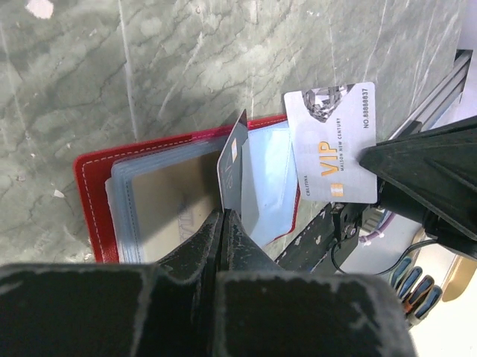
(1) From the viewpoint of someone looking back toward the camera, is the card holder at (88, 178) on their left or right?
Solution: right
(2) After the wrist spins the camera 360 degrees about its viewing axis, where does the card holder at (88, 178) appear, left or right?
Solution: left
